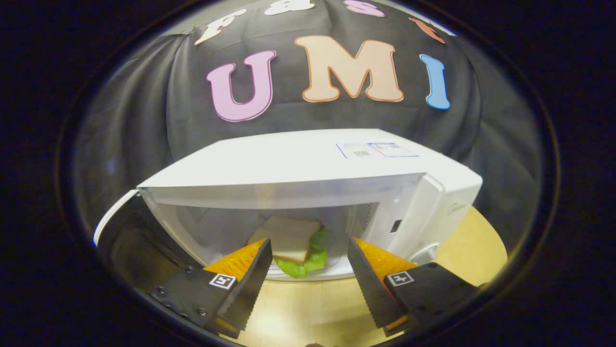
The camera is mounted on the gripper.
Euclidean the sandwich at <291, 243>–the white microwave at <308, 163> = 162 millimeters
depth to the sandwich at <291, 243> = 226 millimeters
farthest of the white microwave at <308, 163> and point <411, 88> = point <411, 88>
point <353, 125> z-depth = 473 millimeters
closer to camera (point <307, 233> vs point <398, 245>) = point <398, 245>
